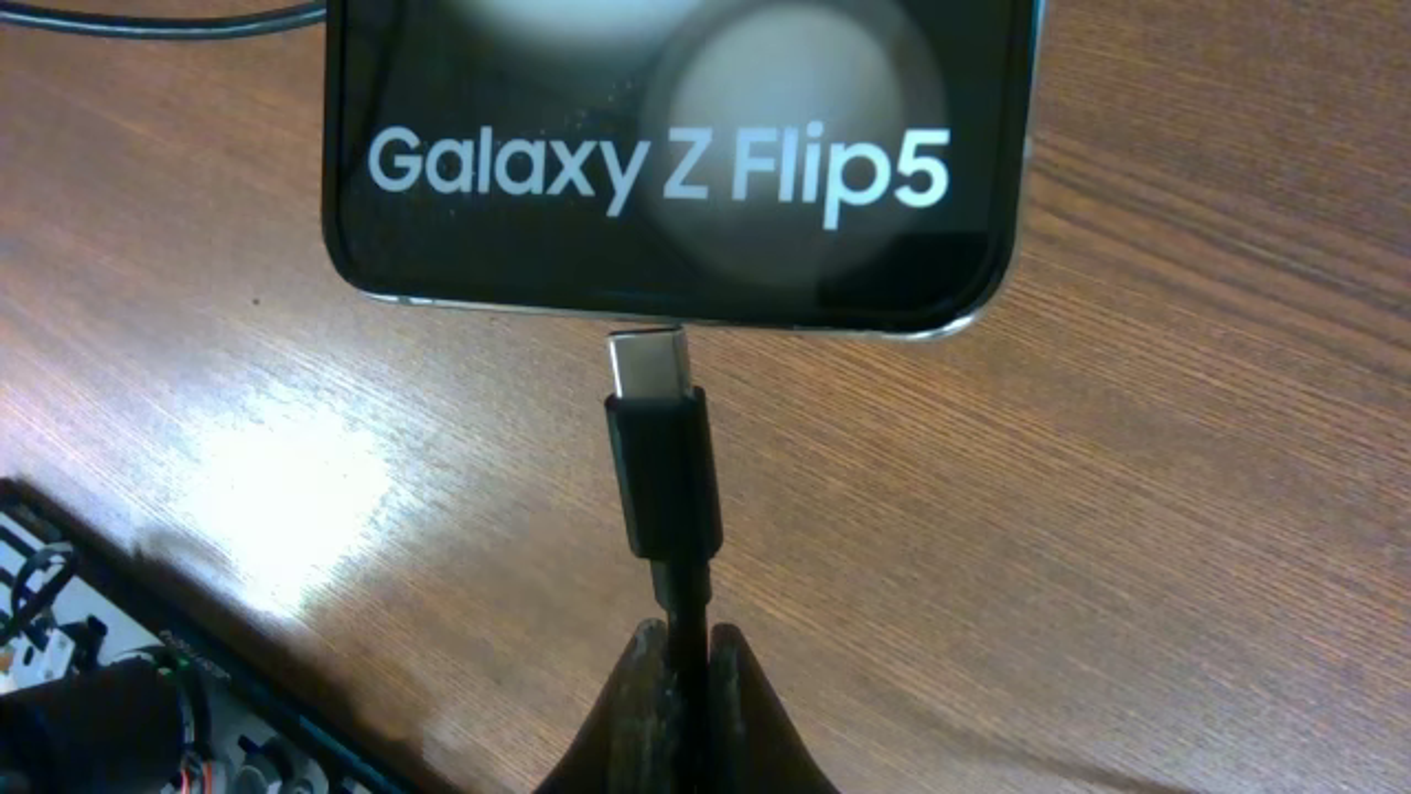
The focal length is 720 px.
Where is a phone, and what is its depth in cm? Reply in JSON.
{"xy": [697, 162], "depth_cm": 6.6}
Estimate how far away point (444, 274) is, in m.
0.073
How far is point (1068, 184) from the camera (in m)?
0.261
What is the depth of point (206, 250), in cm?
38.3
